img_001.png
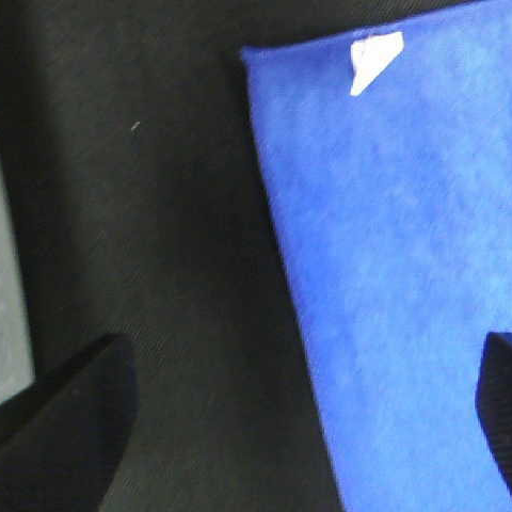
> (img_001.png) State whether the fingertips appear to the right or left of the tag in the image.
left
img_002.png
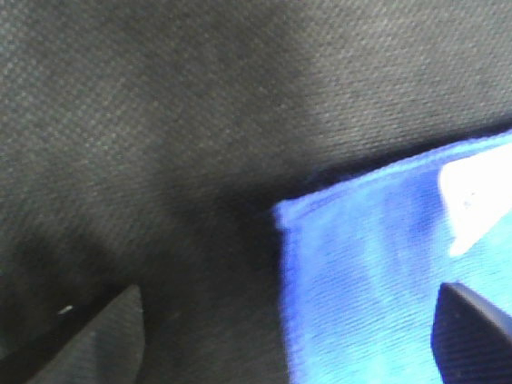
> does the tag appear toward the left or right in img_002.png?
right
